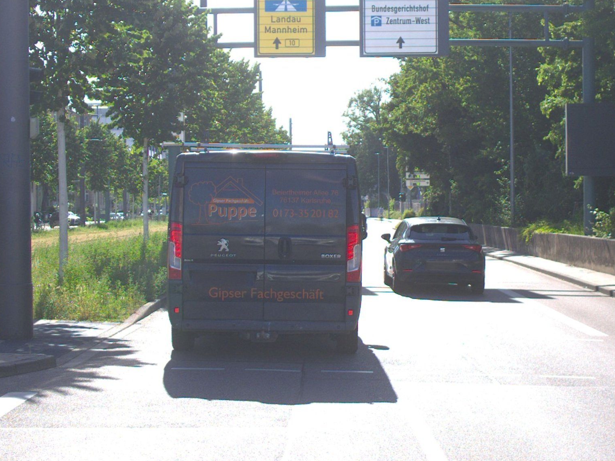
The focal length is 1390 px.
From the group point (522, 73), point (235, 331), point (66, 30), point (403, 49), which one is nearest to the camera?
point (235, 331)

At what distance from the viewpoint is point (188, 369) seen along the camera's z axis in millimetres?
13475

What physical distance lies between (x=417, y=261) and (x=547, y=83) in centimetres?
2949

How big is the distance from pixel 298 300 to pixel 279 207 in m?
0.95

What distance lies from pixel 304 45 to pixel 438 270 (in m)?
12.6

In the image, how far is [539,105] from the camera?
54.8 m

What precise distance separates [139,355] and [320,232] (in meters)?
2.43

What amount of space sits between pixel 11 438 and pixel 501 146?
57929 mm

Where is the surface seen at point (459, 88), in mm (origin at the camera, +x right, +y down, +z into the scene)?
(6926, -6416, 63247)

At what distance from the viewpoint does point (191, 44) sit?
101 feet

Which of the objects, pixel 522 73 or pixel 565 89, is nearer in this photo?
pixel 565 89

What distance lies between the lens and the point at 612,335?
60.5 feet

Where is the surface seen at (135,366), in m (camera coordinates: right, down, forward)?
(-1.71, 1.34, 13.80)

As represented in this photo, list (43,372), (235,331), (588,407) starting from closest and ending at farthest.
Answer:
(588,407), (43,372), (235,331)

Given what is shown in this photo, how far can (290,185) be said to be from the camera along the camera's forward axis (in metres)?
13.8

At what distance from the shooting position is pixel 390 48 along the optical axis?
36.4 metres

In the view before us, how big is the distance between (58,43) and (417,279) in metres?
8.55

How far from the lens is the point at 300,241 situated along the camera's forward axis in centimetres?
1383

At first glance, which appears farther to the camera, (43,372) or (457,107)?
(457,107)

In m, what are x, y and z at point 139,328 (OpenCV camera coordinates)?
(-2.19, 1.26, 17.99)

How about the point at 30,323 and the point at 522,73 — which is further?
the point at 522,73

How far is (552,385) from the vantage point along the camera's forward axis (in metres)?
12.7

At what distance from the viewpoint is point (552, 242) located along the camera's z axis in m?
41.6
